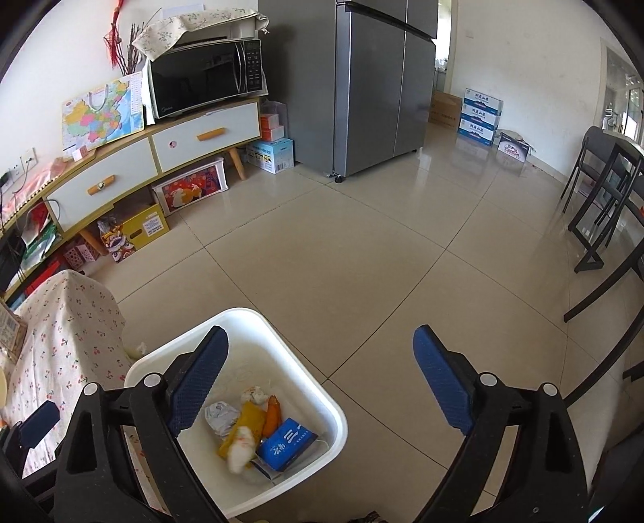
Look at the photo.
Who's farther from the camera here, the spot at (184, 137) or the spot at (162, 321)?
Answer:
the spot at (184, 137)
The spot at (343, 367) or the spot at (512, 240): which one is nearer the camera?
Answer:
the spot at (343, 367)
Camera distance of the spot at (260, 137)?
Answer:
103.8 cm
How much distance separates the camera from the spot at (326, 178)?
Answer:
113.4 cm
